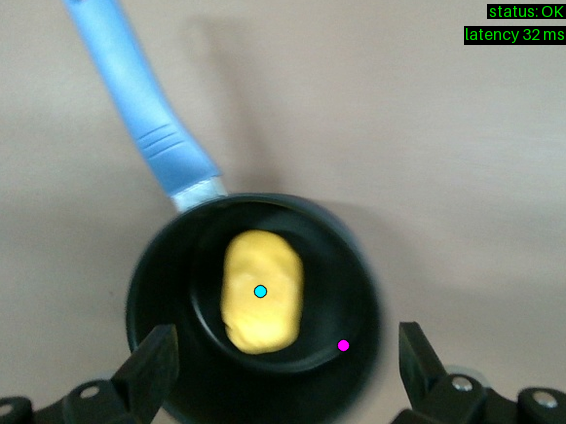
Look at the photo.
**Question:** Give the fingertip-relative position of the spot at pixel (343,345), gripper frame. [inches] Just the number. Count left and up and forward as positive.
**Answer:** (-1.4, -3.1, 5.0)

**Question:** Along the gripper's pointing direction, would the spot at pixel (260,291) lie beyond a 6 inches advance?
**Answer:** No

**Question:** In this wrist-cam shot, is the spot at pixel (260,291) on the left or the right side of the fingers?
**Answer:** left

